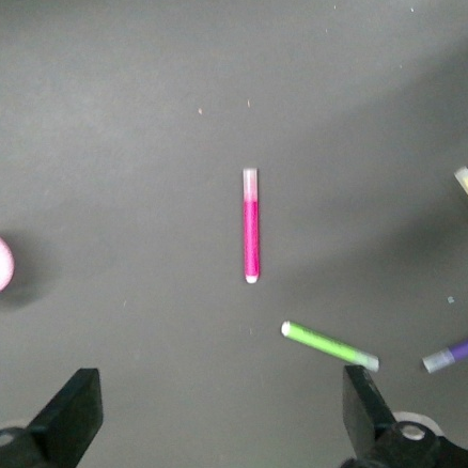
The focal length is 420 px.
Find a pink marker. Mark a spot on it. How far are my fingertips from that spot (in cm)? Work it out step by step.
Where the fingertips would meet: pixel (224, 394), depth ≈ 16.4 cm
Pink marker: pixel (250, 173), depth ≈ 47.4 cm
Forward = object depth - fingertip depth = 47.4 - 16.4 = 31.0 cm
Right of the fingertips ≈ 1.1 cm
Down from the fingertips ≈ -13.5 cm
Straight-line distance = √(forward² + right² + down²) = √(31.0² + 1.1² + (-13.5)²) = 33.8 cm
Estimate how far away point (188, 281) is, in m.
0.505
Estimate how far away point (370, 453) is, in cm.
9.8
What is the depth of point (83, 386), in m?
0.135
